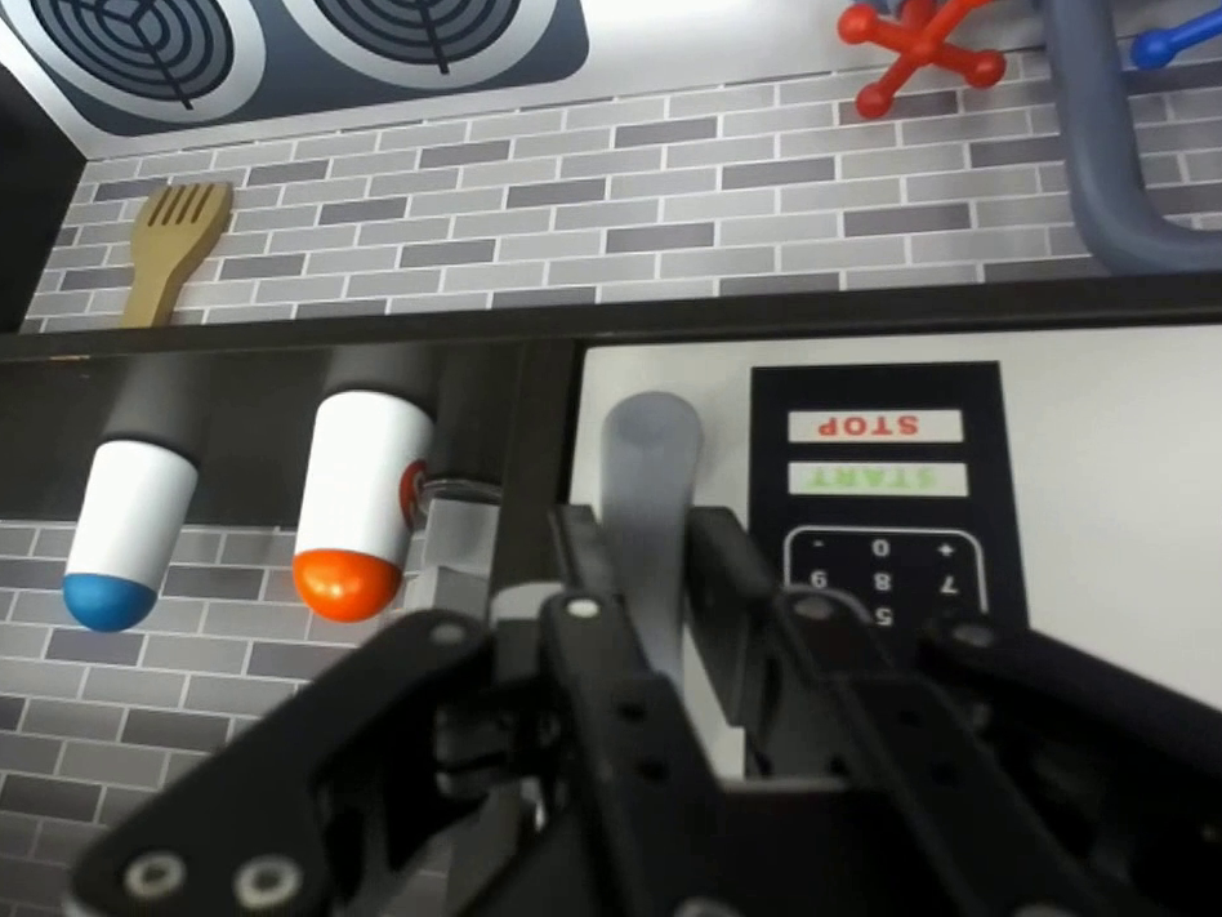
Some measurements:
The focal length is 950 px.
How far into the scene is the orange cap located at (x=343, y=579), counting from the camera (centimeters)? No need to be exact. From the viewpoint of this photo, the orange cap located at (x=343, y=579) is 23 centimeters away.
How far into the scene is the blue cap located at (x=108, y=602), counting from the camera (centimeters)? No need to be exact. From the viewpoint of this photo, the blue cap located at (x=108, y=602) is 29 centimeters away.
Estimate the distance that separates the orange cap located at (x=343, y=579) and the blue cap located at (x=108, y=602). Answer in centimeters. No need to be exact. Measured point to point, the orange cap located at (x=343, y=579) and the blue cap located at (x=108, y=602) are 10 centimeters apart.
